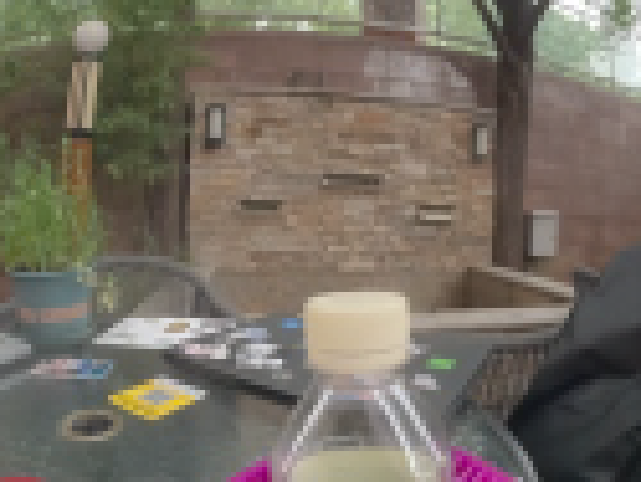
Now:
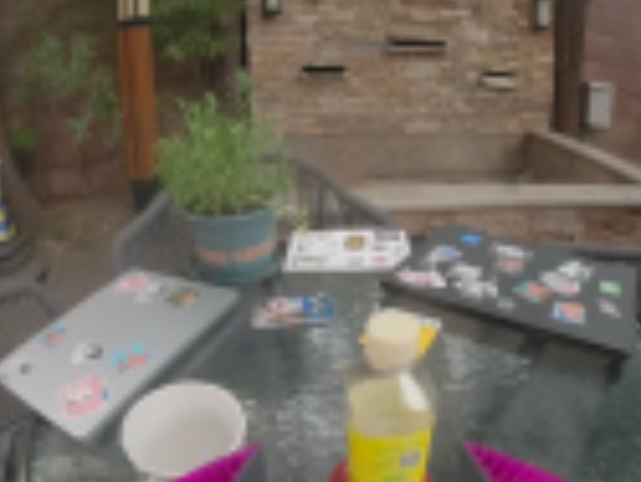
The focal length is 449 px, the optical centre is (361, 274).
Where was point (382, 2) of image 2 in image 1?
[320, 136]
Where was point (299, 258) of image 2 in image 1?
[116, 334]
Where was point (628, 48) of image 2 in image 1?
[571, 172]
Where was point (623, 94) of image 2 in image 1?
[568, 221]
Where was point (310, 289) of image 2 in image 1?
[102, 355]
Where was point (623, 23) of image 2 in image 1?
[565, 146]
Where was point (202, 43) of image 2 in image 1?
[141, 166]
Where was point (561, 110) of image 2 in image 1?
[503, 242]
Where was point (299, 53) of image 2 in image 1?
[238, 186]
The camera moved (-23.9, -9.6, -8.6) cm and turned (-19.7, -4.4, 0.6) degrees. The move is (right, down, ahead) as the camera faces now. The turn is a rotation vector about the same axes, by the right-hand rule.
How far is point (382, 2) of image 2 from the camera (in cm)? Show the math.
Match in image 1: (320, 136)
Lens distortion: too large to triangulate
Depth by eye ≈ 281.2 cm
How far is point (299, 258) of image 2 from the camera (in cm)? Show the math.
Match in image 1: (116, 334)
Lens distortion: too large to triangulate
Depth by eye ≈ 74.1 cm
